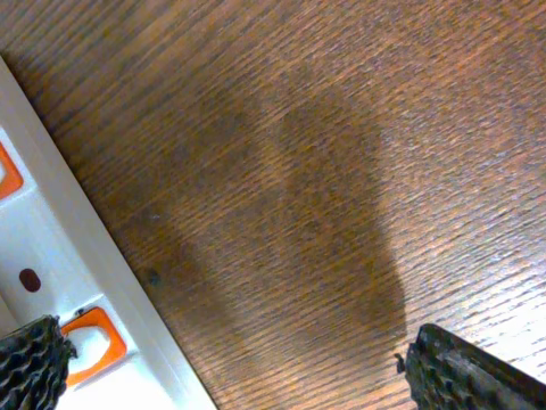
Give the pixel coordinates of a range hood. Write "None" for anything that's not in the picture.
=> None
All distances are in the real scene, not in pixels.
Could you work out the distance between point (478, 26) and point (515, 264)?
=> About 6cm
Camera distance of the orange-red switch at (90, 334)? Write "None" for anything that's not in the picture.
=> About 10cm
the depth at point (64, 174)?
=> About 11cm
